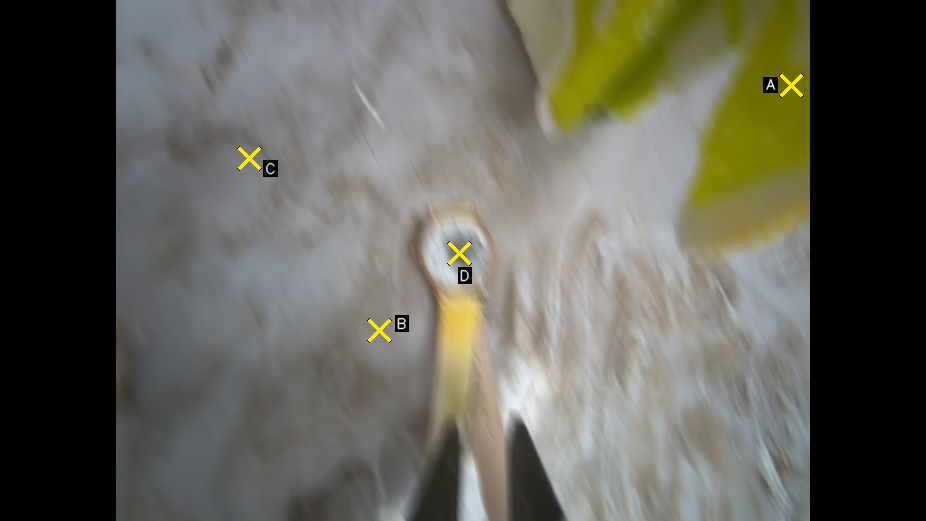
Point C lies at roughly 11.6 cm from the camera.
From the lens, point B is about 11.7 cm away.
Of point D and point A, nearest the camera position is point A.
